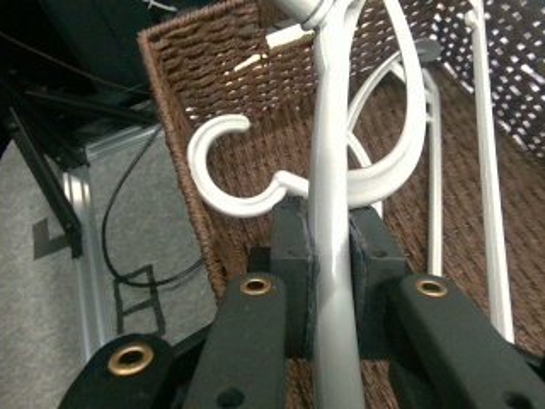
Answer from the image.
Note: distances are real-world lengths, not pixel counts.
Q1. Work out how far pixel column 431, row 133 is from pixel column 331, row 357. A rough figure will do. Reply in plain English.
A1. approx 11 in

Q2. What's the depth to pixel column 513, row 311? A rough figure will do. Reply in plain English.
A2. Close to 10 in.

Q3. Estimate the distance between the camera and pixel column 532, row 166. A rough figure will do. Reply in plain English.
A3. Roughly 12 in.

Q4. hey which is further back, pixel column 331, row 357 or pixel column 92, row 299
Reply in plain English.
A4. Pixel column 92, row 299 is more distant.

